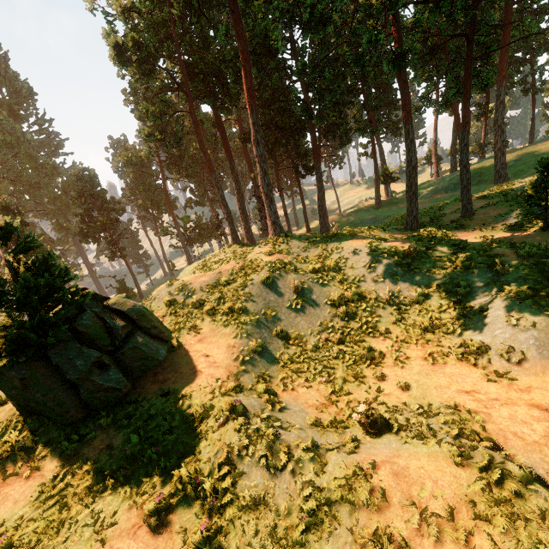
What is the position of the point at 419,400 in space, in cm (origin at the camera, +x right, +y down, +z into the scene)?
(412, 358, 782)

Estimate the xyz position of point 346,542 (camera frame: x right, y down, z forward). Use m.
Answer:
(1.24, 4.65, 4.77)

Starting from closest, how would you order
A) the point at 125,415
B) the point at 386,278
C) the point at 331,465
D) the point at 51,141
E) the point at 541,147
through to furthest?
the point at 331,465
the point at 125,415
the point at 386,278
the point at 541,147
the point at 51,141

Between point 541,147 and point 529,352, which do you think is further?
point 541,147

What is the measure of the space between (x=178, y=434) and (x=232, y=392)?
1.84m

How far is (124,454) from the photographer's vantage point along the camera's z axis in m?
7.46

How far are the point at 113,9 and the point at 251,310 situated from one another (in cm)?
2977

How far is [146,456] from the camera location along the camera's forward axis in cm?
710

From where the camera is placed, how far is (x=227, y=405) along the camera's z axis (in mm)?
7582

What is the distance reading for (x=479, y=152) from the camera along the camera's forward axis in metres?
59.4

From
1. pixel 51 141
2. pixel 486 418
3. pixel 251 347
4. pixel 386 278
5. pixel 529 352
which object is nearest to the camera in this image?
pixel 486 418

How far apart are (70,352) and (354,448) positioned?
839 centimetres

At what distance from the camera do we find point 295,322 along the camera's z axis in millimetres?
12711

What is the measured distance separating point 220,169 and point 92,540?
65635mm

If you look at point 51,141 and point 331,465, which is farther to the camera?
point 51,141

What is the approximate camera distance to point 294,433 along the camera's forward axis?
692 centimetres

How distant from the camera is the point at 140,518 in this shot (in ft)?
19.0

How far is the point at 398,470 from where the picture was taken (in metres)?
5.40

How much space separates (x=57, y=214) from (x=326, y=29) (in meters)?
70.2

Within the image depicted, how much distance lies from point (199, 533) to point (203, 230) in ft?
185

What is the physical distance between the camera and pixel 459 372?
8.30m

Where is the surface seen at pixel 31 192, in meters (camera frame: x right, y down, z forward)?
(-52.52, -17.69, 59.28)

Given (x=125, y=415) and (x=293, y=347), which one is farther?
(x=293, y=347)
